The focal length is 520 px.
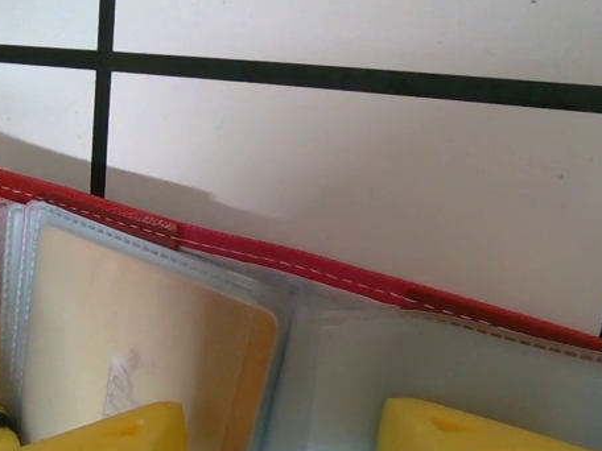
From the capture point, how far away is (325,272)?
9.4cm

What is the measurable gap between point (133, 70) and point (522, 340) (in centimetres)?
8.7

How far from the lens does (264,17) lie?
94 millimetres

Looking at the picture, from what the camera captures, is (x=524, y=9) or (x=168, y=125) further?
(x=168, y=125)

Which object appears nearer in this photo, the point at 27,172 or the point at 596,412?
the point at 596,412

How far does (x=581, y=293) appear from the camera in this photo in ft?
0.27

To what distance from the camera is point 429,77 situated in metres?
0.09

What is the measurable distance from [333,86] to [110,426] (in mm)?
66

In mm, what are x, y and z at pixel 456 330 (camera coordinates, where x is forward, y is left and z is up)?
(85, -25, -17)

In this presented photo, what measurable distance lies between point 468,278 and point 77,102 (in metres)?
0.09

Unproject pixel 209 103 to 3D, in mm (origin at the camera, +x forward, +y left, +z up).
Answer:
(99, 18, 23)

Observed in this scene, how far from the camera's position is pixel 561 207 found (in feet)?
0.27

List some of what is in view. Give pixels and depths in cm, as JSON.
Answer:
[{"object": "card holder", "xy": [248, 249], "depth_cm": 9.6}, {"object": "tan credit card", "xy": [137, 336], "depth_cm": 9.7}]

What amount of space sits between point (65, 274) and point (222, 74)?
0.164 ft

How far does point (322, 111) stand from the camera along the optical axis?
0.304 ft

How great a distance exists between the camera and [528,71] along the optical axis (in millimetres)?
82

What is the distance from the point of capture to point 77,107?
10.9 centimetres
